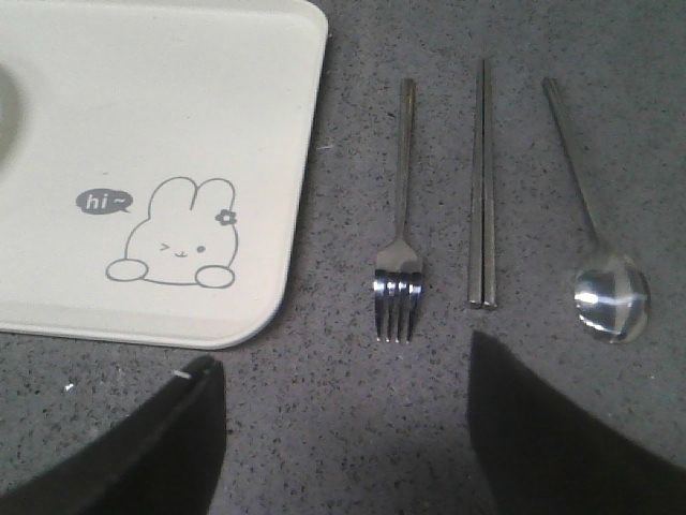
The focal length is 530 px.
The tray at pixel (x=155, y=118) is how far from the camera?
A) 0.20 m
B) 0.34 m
B
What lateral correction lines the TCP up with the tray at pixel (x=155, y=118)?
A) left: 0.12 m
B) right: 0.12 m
A
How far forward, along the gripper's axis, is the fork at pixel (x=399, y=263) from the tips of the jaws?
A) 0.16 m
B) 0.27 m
A
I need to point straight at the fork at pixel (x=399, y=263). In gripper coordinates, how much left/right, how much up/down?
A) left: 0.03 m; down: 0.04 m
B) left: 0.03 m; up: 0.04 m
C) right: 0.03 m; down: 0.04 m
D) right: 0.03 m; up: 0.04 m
C
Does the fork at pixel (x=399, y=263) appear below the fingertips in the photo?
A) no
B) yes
A
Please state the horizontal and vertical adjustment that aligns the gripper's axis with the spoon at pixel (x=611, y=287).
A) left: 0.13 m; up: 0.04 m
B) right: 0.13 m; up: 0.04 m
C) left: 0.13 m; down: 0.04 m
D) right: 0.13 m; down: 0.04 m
D
